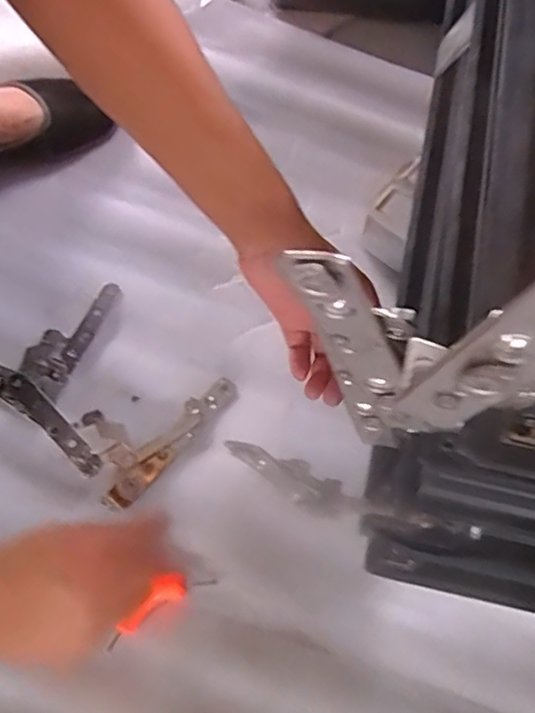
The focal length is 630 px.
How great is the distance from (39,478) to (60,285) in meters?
0.181

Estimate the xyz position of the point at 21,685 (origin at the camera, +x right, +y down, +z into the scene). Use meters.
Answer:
(-0.181, 0.242, 0.475)

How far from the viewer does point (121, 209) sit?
63.3 centimetres

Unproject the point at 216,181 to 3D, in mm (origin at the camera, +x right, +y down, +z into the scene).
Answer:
(-31, -109, 390)

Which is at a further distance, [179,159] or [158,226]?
[158,226]

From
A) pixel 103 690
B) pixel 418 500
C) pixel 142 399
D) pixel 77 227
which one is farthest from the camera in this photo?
pixel 77 227

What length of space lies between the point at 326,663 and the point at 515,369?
16.05 inches

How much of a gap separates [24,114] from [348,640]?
22.18 inches

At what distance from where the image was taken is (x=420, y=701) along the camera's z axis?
0.482 metres

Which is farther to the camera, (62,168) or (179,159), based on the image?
(62,168)

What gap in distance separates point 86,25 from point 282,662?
44.1 cm

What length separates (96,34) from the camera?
0.352 metres

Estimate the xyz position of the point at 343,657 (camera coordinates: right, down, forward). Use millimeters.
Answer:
(59, 229, 482)

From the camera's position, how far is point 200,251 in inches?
24.32

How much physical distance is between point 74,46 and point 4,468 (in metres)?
0.349

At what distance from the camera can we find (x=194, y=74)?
0.370 m

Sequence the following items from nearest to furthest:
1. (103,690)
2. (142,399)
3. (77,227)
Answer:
1. (103,690)
2. (142,399)
3. (77,227)

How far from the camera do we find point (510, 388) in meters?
0.147

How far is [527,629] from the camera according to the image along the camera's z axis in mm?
502

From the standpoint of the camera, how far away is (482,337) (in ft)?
0.450

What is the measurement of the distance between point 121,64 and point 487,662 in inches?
19.74

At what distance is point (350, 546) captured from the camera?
1.662 feet

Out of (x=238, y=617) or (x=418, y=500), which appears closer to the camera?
(x=418, y=500)
